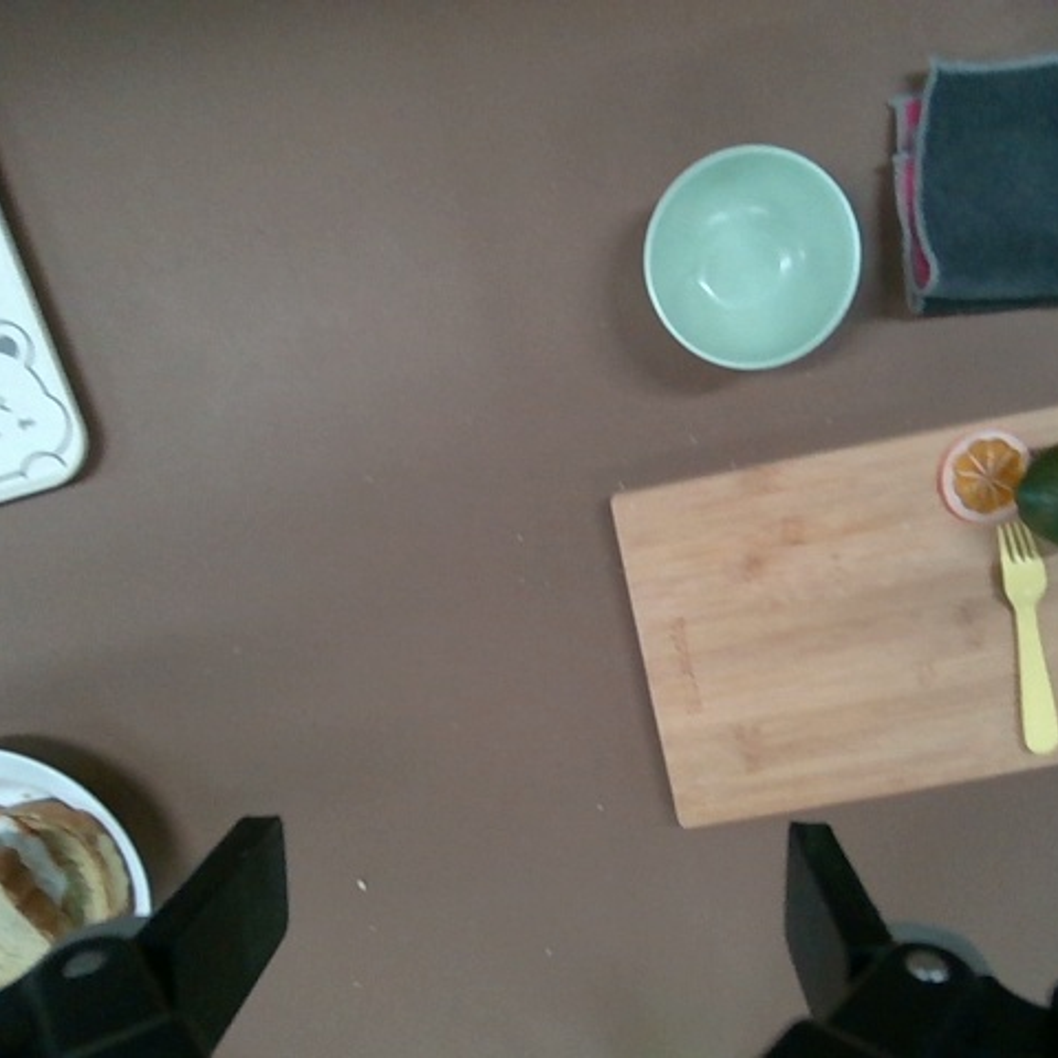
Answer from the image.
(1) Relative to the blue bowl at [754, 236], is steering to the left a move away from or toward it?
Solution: away from
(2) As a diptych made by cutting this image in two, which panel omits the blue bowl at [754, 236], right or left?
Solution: left
